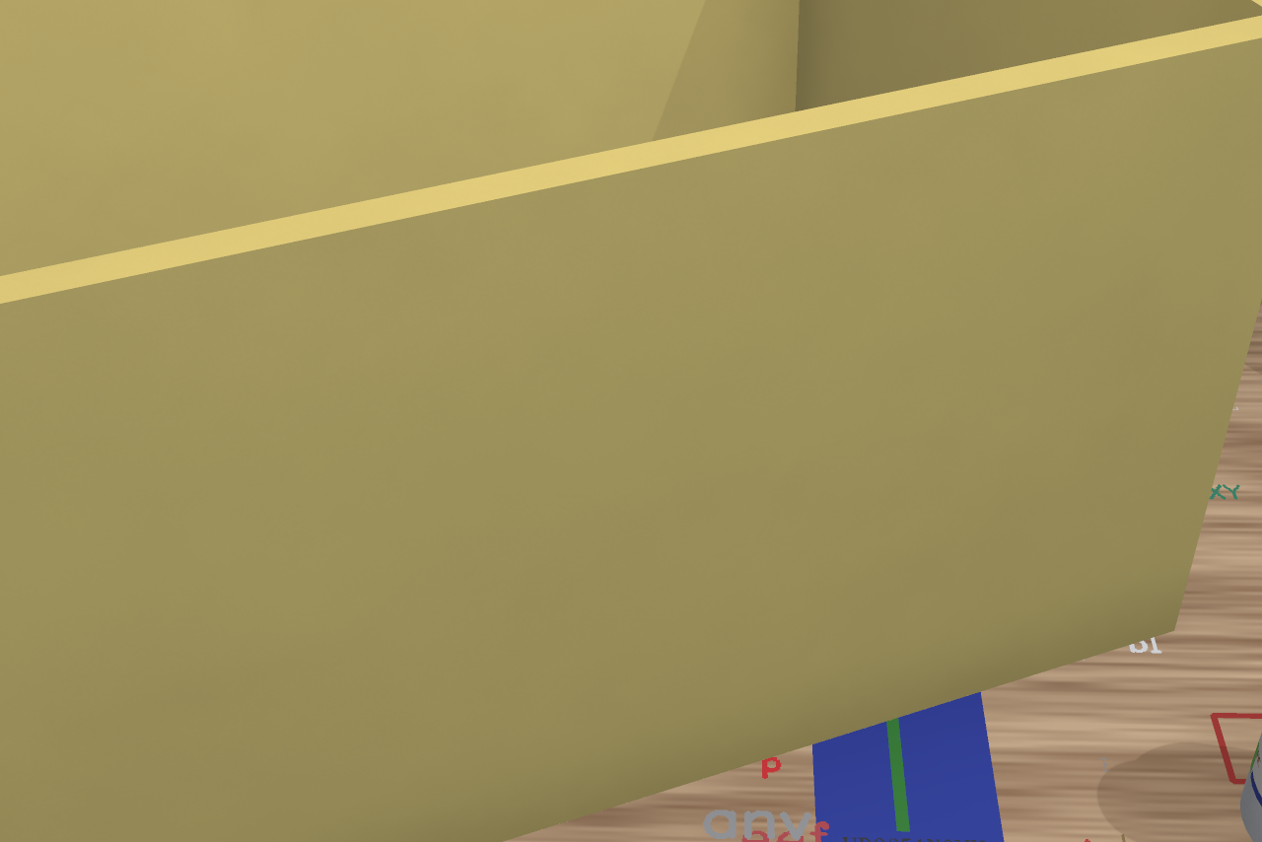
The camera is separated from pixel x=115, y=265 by 0.331 m.
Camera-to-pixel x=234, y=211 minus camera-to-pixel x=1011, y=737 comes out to 0.144 m.
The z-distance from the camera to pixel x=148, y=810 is 0.421 m.
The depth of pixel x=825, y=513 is 0.443 m.
